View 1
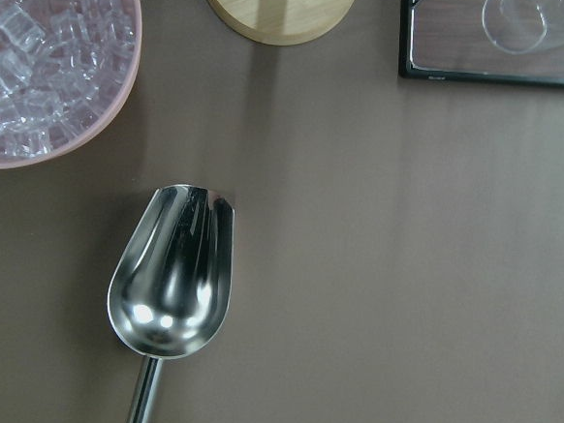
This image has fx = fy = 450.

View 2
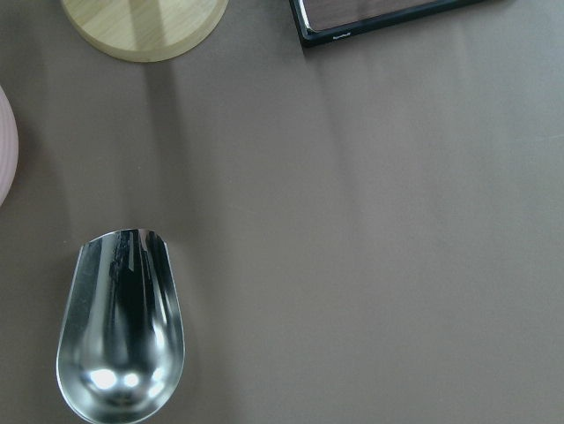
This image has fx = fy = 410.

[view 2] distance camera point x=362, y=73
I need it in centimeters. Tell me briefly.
The depth is 36 cm.
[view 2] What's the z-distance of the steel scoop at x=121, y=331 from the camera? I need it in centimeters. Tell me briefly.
It's 32 cm away.
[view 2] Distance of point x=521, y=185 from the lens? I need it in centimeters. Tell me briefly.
The camera is 35 cm from point x=521, y=185.
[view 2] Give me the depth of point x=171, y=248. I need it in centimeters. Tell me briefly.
35 cm from the camera.
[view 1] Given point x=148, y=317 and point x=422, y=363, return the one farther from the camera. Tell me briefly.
Point x=422, y=363 is further away.
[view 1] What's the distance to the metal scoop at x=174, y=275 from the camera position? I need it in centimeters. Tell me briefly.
The metal scoop at x=174, y=275 sits about 38 cm away.
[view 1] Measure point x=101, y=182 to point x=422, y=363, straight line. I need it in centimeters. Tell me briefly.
That's roughly 35 cm.
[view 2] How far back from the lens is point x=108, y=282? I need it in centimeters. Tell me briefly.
It's 33 cm away.
